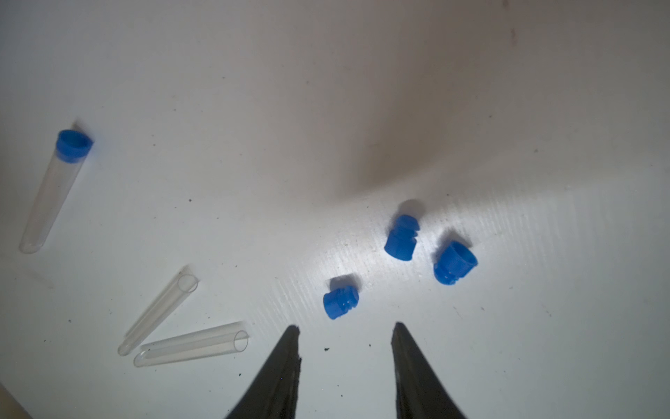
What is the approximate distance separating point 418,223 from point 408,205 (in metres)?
0.011

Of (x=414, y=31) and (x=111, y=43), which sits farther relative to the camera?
(x=111, y=43)

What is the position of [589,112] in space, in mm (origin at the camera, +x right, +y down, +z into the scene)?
(112, -38, 105)

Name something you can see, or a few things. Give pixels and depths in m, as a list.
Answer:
- loose stoppers (402, 238): 0.129 m

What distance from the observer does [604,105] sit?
0.103 metres

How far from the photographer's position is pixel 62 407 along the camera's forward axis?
1.082 feet

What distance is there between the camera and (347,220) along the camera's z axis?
147 mm

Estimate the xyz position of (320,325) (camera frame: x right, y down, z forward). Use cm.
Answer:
(-1.5, 8.5, 17.7)

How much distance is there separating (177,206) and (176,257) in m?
0.044

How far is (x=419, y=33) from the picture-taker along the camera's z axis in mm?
111

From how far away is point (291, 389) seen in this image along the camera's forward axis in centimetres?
8.4

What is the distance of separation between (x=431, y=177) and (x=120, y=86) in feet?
0.682

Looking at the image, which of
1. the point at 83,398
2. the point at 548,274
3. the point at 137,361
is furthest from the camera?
the point at 83,398

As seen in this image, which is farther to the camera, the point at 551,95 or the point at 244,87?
the point at 244,87

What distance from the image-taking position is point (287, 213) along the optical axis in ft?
0.511

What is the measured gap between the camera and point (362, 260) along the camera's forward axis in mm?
153

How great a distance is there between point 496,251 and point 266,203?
0.466 ft

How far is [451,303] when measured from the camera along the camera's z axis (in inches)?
5.81
